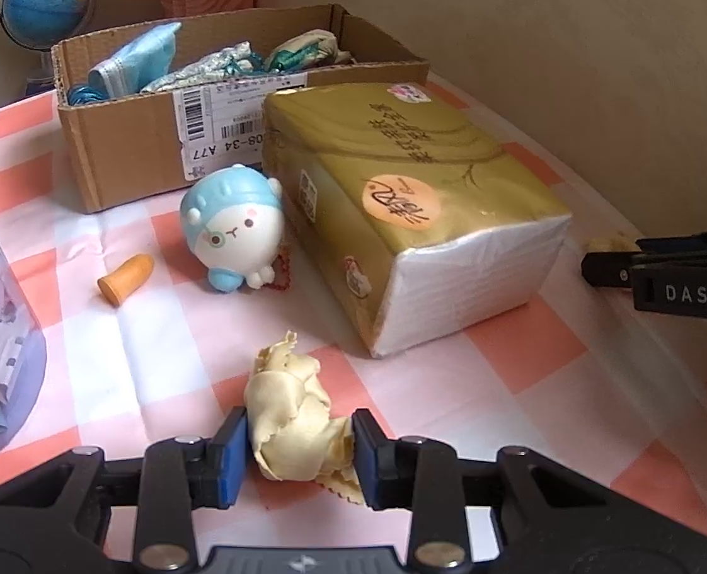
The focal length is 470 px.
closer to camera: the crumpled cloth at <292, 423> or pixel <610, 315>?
crumpled cloth at <292, 423>

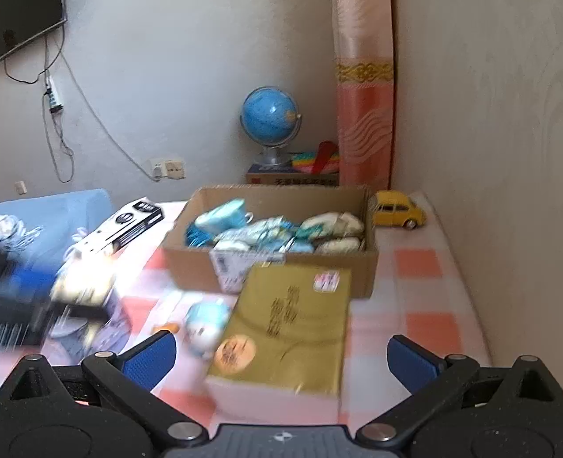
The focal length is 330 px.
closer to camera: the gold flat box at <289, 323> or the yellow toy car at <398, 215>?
gold flat box

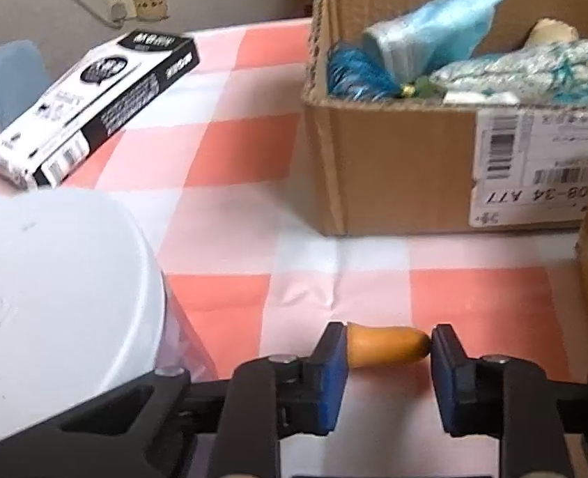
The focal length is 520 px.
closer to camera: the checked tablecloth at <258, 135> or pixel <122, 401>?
pixel <122, 401>

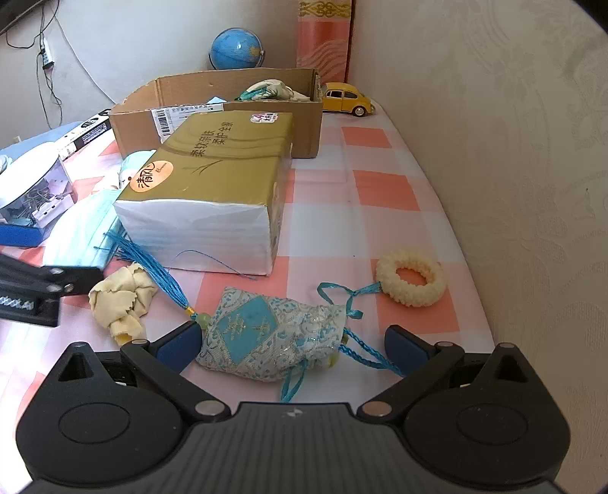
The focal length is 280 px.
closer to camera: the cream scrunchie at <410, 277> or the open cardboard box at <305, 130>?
cream scrunchie

